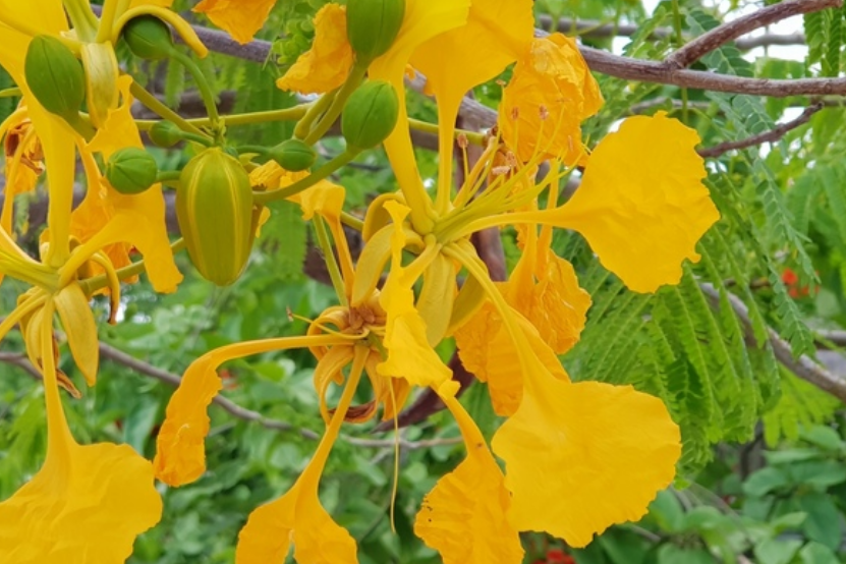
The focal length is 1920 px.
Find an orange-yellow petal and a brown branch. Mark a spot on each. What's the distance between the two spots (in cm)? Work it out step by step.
Orange-yellow petal: at (66, 525), depth: about 37.4 cm
Brown branch: at (763, 135), depth: about 50.4 cm
Offset in the image plane: about 18.6 cm
Depth offset = 50.4 - 37.4 = 13.0 cm
Total distance = sqrt(offset in the image plane^2 + depth offset^2) = sqrt(18.6^2 + 13.0^2) = 22.7 cm
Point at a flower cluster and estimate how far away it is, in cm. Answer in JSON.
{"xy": [228, 200], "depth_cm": 35.3}
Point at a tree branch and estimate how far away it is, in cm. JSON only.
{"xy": [752, 24], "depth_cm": 43.2}
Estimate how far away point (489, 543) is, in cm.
37.1
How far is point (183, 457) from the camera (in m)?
0.393
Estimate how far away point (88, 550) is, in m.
0.371
